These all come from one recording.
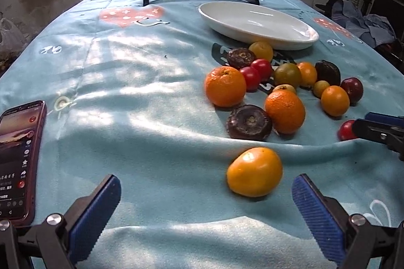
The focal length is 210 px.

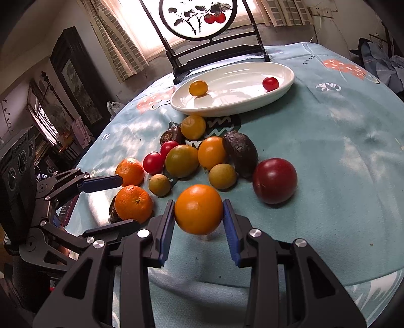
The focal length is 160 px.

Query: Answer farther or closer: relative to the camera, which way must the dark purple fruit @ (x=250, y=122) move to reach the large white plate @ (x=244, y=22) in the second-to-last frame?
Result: farther
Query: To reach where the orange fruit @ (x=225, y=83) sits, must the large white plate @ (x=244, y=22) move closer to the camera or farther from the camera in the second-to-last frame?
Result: closer
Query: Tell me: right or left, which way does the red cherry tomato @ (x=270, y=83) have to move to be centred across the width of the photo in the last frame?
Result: left
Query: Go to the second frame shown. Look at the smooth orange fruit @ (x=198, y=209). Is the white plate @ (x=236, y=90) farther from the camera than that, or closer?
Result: farther
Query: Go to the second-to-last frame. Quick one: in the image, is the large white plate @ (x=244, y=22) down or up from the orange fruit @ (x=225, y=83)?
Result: up
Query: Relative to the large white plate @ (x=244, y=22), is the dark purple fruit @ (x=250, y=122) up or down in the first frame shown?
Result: down
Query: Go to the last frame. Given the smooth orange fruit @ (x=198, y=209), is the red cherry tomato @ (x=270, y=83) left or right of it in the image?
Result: right
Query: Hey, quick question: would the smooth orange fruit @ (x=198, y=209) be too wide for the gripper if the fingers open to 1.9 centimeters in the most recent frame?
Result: yes
